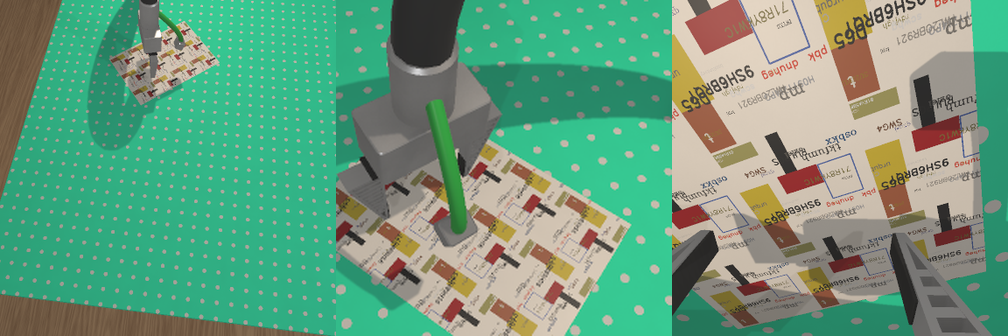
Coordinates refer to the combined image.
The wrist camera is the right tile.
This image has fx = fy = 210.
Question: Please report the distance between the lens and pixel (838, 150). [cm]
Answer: Approximately 10.6 centimetres

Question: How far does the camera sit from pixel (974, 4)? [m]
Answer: Approximately 0.079 metres

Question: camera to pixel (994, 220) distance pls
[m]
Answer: Approximately 0.129 metres

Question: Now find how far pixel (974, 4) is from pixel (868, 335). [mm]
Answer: Approximately 247 millimetres

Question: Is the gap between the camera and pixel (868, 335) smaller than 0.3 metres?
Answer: Yes

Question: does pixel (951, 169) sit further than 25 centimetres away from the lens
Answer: No

